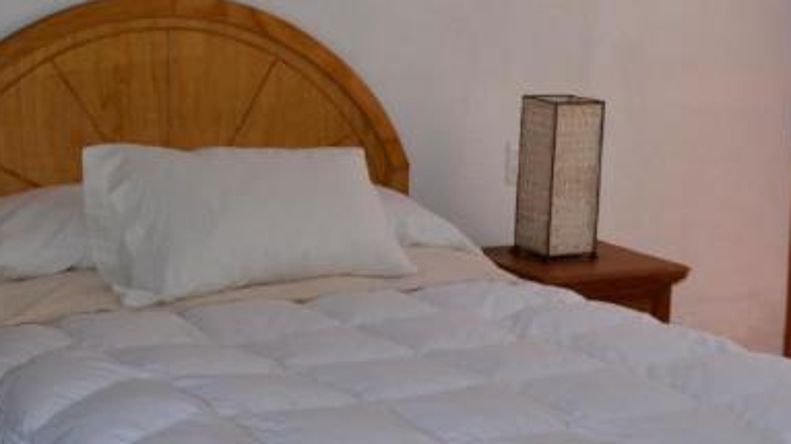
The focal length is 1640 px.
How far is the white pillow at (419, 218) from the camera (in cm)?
412.9
